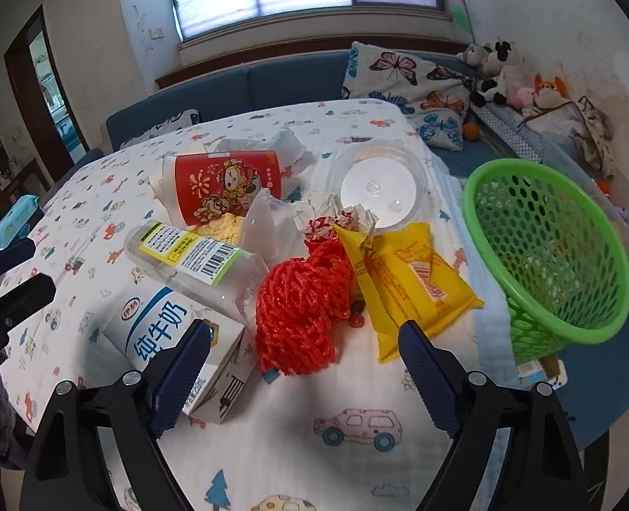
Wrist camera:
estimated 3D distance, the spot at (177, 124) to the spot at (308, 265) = 141 cm
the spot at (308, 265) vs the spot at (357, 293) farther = the spot at (357, 293)
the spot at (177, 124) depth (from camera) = 116 cm
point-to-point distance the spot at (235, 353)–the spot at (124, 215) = 33 cm
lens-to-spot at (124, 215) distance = 33 cm
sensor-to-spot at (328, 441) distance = 13 cm
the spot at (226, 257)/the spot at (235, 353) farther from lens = the spot at (226, 257)
